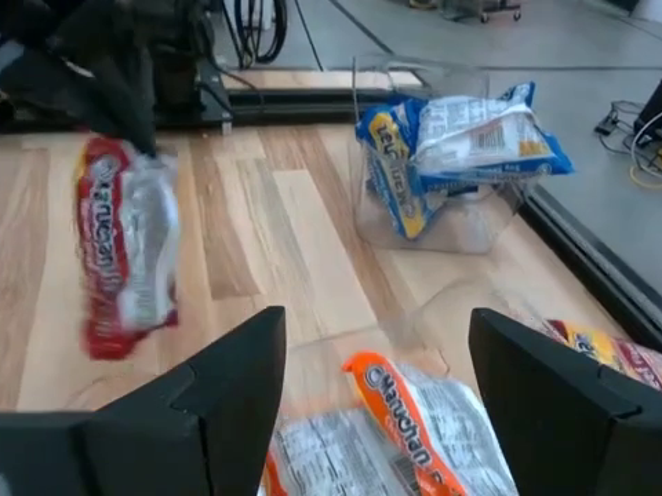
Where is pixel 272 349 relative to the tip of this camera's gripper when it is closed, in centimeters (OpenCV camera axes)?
(-2.5, 0.1, -2.0)

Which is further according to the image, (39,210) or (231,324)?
(39,210)

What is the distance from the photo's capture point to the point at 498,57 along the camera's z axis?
3711 mm

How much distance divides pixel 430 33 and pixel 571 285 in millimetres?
4024

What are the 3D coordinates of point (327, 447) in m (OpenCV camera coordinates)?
(-0.002, 0.112, 0.252)

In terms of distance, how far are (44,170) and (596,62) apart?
15.450 feet

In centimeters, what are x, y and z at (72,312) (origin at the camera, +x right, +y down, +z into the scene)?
(-20.0, 5.0, 34.8)

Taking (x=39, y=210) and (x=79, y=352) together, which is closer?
(x=79, y=352)

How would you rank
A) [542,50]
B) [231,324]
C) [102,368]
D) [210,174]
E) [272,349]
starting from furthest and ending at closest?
[542,50], [210,174], [231,324], [102,368], [272,349]

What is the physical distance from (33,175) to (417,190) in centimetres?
39.8

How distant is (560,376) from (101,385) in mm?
315

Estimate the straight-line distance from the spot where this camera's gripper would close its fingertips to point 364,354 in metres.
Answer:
0.16

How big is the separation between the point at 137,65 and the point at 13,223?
25.2 cm

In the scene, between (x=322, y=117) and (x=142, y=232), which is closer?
(x=142, y=232)

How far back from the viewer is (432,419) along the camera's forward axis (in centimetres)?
22.7

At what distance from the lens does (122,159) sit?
0.24 m

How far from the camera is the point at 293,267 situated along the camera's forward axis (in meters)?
0.42

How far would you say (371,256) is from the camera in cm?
44.4

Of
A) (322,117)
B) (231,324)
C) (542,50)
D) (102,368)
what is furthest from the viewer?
(542,50)

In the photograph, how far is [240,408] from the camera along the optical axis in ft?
0.24

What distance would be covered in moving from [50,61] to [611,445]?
28.0 cm

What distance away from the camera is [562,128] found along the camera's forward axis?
2975mm

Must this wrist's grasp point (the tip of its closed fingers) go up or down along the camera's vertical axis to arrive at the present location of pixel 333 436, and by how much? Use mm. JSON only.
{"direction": "down", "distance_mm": 90}

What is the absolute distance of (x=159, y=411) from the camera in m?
0.06

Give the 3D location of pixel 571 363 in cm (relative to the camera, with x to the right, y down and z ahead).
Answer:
(4.1, 1.9, 7.4)

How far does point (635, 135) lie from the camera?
2.88 m

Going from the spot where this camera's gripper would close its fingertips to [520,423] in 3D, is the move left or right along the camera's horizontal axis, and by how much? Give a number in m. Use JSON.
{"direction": "right", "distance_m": 0.022}
